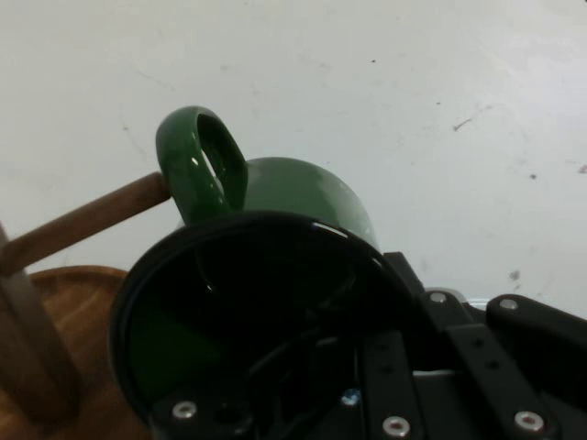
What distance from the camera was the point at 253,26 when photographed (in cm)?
51.1

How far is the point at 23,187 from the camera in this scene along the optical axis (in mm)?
368

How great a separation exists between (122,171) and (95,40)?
14.7 cm

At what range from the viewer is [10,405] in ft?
0.842

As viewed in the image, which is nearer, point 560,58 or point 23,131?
point 23,131

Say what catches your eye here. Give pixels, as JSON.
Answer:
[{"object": "green mug", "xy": [274, 275]}]

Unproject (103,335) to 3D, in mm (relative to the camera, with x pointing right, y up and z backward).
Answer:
(-95, -58, -278)

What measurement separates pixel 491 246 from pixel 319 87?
19.2 centimetres

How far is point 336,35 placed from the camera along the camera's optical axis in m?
0.520

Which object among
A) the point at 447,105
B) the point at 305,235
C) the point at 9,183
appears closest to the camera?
the point at 305,235

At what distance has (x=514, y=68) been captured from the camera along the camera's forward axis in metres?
0.528

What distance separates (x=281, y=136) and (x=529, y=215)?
0.196 metres

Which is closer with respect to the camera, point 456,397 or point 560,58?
point 456,397

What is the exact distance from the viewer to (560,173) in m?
0.449

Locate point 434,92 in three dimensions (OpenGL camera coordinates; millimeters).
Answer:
(123, 112, -490)

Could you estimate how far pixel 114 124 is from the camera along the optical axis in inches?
16.29

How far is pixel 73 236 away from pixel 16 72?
0.323m

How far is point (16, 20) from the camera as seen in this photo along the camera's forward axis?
1.532 feet
